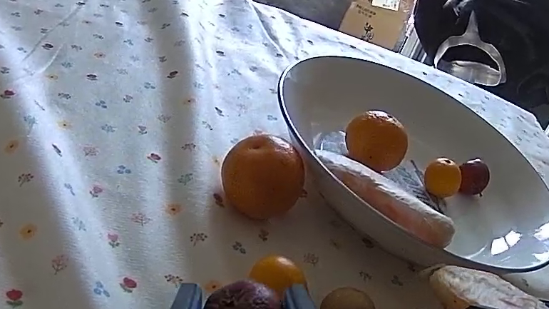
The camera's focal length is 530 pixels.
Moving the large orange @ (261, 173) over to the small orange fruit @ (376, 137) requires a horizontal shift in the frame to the right.
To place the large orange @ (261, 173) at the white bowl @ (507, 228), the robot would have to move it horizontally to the right in the image.
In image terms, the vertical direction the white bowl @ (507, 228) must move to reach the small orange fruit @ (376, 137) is up.
